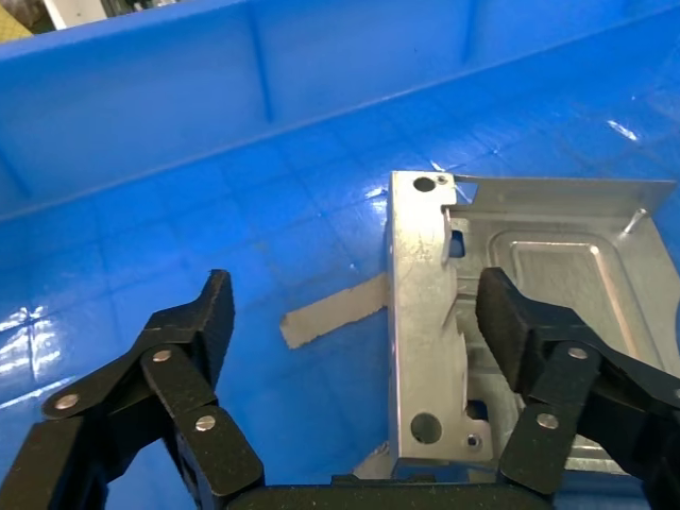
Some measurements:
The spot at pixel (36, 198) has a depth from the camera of 27 cm.
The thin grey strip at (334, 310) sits 23 cm from the camera.
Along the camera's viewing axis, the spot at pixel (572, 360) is 11 cm out.
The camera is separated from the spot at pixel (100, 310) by 23 cm.
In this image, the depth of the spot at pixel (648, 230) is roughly 25 cm.
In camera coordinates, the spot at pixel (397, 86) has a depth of 34 cm.
